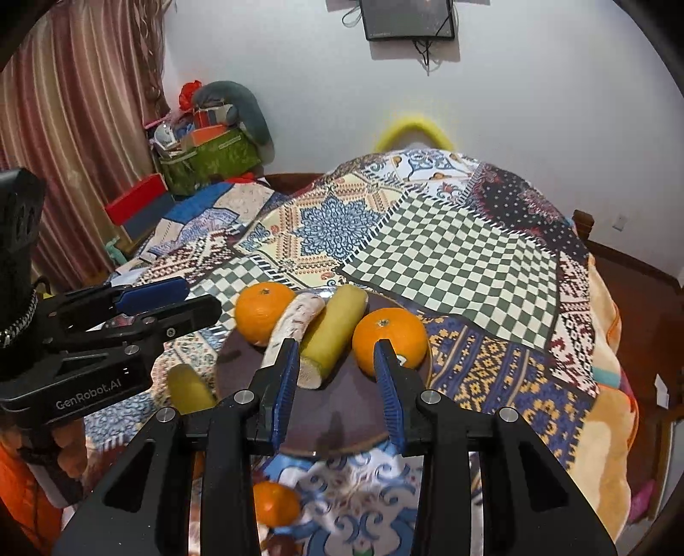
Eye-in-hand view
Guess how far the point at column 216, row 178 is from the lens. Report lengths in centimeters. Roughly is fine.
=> 105
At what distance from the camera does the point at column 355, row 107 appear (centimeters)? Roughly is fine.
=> 112
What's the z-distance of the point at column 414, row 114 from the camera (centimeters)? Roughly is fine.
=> 103
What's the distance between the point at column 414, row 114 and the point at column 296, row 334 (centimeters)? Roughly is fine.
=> 125
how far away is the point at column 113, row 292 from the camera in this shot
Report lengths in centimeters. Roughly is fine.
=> 13
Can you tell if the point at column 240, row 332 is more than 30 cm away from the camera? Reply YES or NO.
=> NO
